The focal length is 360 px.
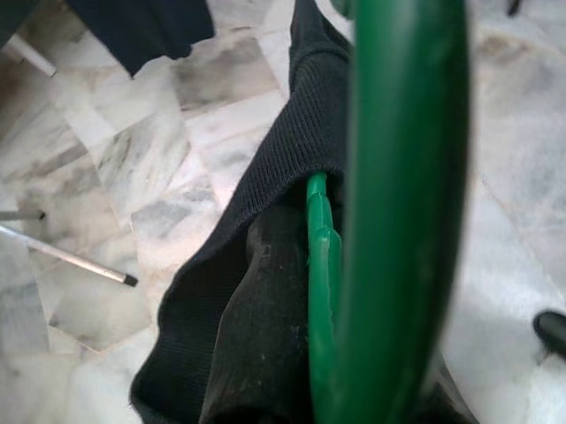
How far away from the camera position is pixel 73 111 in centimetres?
122.5

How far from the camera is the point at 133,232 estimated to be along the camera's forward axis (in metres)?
0.982

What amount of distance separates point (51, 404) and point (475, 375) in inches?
38.24

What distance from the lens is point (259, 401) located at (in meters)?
0.063

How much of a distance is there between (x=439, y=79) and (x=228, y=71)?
42.85 inches

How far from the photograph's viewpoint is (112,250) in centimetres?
98.3

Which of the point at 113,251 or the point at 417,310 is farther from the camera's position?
the point at 113,251

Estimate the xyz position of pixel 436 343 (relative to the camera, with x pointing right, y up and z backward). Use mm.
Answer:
(31, -26, -71)

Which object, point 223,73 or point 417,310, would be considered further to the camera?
point 223,73

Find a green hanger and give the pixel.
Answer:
(398, 222)

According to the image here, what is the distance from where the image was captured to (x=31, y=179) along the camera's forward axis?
1.172 meters

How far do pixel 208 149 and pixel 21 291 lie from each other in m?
0.683

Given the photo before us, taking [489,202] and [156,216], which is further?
[156,216]

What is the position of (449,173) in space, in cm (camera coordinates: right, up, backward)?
(3.6, 0.9, -7.7)

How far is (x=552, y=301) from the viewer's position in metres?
0.653

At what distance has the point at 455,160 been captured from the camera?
0.256 feet

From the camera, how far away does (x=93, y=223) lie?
1.033 meters

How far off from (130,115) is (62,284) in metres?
0.552
